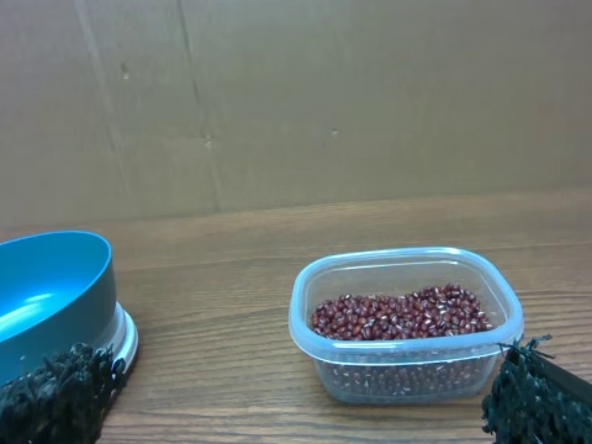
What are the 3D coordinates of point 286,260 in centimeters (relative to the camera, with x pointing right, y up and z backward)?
(-1.1, -4.7, -48.8)

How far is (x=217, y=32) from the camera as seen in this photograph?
1.756ft

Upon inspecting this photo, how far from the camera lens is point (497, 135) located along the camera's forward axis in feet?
1.866

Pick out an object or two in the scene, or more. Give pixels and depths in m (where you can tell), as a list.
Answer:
- clear plastic tub (411, 368)
- deep blue bowl (8, 307): 0.374 m

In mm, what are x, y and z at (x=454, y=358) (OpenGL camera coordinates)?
(97, -83, -240)

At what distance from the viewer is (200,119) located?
58.9cm

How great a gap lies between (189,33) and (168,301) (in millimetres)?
353

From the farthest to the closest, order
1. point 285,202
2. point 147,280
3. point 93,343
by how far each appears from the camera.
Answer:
point 285,202
point 147,280
point 93,343

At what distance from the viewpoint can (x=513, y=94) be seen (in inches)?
21.34

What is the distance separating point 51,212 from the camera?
675 millimetres

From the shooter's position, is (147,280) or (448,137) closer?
(147,280)

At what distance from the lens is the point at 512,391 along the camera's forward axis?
88mm

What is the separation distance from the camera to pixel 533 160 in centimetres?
58.2

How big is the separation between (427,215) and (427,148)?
10.5cm

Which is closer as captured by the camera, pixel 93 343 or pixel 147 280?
pixel 93 343

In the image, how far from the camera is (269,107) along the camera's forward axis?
0.575 meters

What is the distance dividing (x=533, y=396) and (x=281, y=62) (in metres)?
0.535

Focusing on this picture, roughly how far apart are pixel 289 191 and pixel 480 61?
32.5 cm
